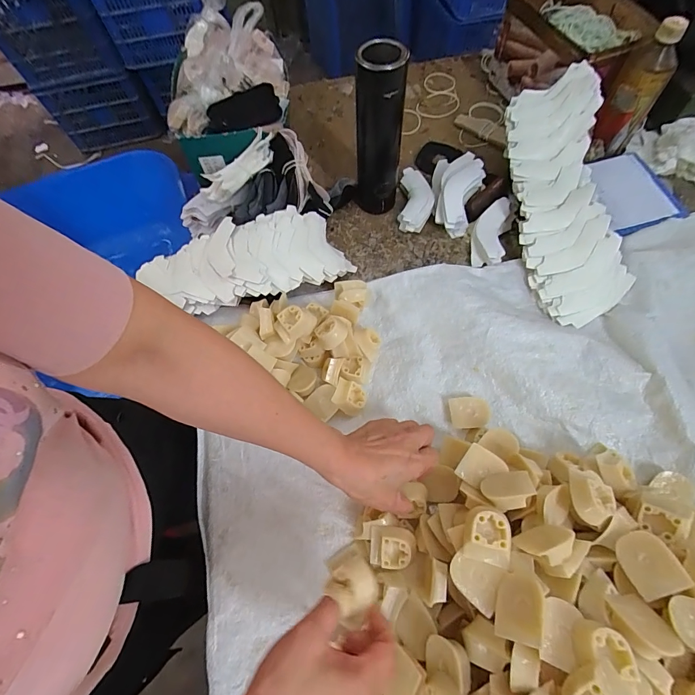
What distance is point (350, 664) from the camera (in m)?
0.250

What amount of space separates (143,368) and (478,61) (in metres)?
0.942

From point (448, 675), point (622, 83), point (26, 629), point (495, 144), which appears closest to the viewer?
point (26, 629)

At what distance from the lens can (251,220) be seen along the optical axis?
57.2cm

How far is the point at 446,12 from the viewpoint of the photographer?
165.5 centimetres

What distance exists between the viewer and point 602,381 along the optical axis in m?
0.468

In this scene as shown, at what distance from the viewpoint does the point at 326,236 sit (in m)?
0.615

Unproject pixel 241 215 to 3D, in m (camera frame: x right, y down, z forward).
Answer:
(-0.164, -0.204, 0.574)

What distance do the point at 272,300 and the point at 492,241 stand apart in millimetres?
347

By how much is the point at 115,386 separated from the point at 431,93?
32.71 inches

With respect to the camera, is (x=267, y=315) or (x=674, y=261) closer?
(x=267, y=315)

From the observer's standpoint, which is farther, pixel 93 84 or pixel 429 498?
pixel 93 84

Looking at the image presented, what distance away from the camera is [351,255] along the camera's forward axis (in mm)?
593

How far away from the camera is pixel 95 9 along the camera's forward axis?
4.468 feet

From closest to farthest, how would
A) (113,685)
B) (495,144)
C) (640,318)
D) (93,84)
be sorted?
1. (113,685)
2. (640,318)
3. (495,144)
4. (93,84)

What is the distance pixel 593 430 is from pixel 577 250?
25.5cm

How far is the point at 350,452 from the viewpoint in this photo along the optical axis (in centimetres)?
33.8

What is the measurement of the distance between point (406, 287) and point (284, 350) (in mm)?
205

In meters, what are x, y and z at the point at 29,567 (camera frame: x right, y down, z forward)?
(-0.179, 0.124, 0.209)

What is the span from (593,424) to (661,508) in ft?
0.404

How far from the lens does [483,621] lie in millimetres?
319

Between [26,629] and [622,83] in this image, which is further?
[622,83]

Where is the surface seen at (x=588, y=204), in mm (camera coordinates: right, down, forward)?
(351, -208, 541)
